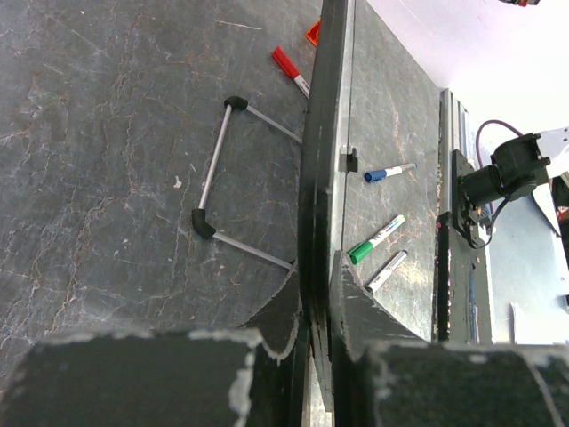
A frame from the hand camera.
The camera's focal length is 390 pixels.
Query: Tell me the distance from the viewpoint to the point at x=180, y=147. Report lengths in cm.
Result: roughly 33.2 cm
Query: How far back from the lens is the point at x=40, y=216 in cm?
Result: roughly 25.0 cm
Query: what is distance of the point at x=145, y=242 to the camera
Report lengths in cm.
Result: roughly 28.4 cm
Query: Depth reading at the point at x=350, y=172 in cm?
Result: roughly 47.3 cm
Query: The point at x=292, y=70 — depth in cm?
Result: roughly 45.8 cm
Query: the point at x=396, y=153 further from lens than the point at x=456, y=122
Answer yes or no.
Result: no
Query: Using depth, how far is the point at x=396, y=153 from the point at x=180, y=147 in cm?
Result: roughly 35.6 cm
Query: Estimate the true distance between the point at x=456, y=122 and the point at x=145, y=242. Report lengths in cm.
Result: roughly 72.0 cm
